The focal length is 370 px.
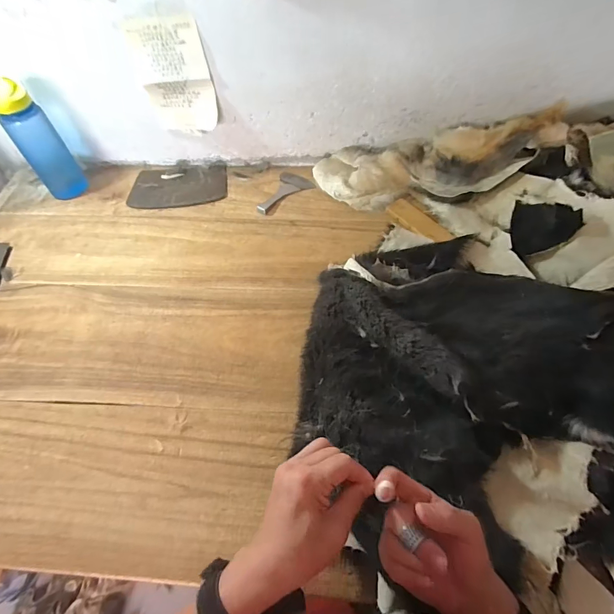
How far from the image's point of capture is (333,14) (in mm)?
612

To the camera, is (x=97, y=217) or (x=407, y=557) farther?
(x=97, y=217)

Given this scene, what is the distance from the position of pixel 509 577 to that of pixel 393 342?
27.0 centimetres

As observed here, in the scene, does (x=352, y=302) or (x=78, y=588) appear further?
(x=78, y=588)

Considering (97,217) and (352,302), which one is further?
(97,217)

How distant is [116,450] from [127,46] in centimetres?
68.6

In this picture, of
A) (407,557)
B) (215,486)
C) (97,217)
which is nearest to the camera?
(407,557)

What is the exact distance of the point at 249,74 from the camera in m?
0.69

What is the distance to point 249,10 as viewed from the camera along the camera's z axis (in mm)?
608

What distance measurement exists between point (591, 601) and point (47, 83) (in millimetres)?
1185

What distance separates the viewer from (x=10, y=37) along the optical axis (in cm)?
68.5

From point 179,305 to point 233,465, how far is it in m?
0.30

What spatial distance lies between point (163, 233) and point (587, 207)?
29.52 inches

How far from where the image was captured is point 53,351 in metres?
0.62

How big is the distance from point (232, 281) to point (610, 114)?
77.1 centimetres

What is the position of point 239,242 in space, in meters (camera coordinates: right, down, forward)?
(-0.133, -0.127, 0.737)

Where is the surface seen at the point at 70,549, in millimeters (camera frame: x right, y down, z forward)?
(-286, 293, 452)

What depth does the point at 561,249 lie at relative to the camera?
57.9 centimetres

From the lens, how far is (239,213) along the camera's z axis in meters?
0.78

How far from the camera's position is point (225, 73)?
0.69 meters

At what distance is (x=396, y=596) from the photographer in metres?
0.39

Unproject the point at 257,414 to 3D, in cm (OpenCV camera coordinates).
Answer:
(-7.2, 15.6, 54.2)

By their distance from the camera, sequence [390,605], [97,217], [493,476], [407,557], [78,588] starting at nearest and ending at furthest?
[407,557]
[390,605]
[493,476]
[97,217]
[78,588]
